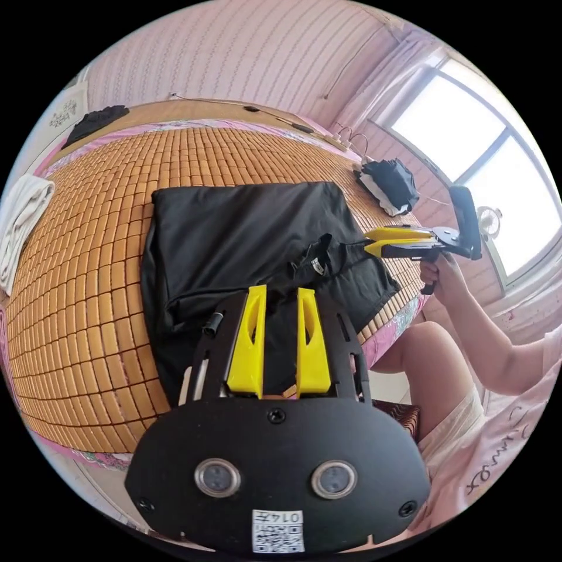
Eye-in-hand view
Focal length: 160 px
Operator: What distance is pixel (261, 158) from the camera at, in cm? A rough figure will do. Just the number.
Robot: 41
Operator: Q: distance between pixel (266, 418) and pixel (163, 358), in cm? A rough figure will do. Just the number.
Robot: 17
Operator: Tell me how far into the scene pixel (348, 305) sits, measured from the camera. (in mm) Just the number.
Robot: 273
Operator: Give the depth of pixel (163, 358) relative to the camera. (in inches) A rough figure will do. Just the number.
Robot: 6
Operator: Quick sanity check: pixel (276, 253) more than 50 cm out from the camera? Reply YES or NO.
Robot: NO
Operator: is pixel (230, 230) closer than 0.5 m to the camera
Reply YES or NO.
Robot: YES
